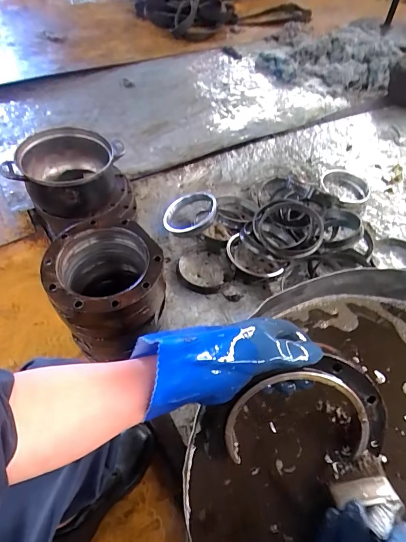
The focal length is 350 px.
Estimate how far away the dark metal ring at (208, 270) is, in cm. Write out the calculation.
Endpoints: (175, 271), (234, 271)
Real size ≈ 16.9 cm
Apparent size = 234 - 175 = 59 px
Depth = focal length × real size / apparent size = 350 × 16.9 / 59 = 100.3 cm
